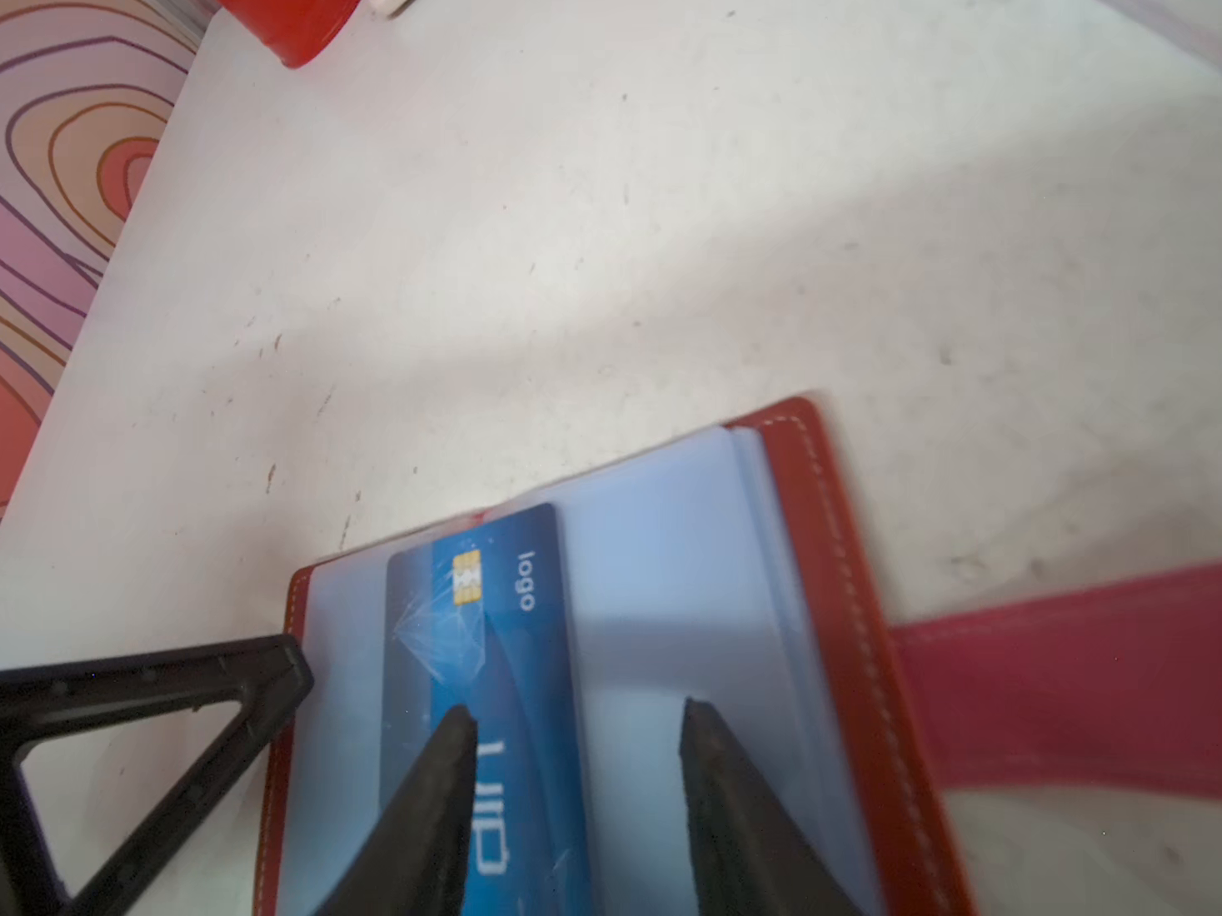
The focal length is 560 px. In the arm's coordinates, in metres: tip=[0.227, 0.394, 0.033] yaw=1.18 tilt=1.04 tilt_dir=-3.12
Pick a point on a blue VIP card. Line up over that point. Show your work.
Blue VIP card: pixel (474, 601)
Where the gripper would land: (607, 728)
Offset right in the image ≈ -0.034 m
Offset up in the image ≈ 0.024 m
Image right, in the arm's axes = (cos(yaw), sin(yaw)) = (cos(1.18), sin(1.18)) = (0.381, 0.925)
Image up, in the arm's axes = (-sin(yaw), cos(yaw)) = (-0.925, 0.381)
Move = offset right * image right + offset up * image up = -0.034 * (0.381, 0.925) + 0.024 * (-0.925, 0.381) = (-0.035, -0.022) m
New position = tip + move = (0.227, 0.394) + (-0.035, -0.022) = (0.192, 0.372) m
Distance to move = sqrt((-0.035)^2 + (-0.022)^2) = 0.041 m
Lined up before moving (within 0.02 m)? 0.041 >= 0.02, so no
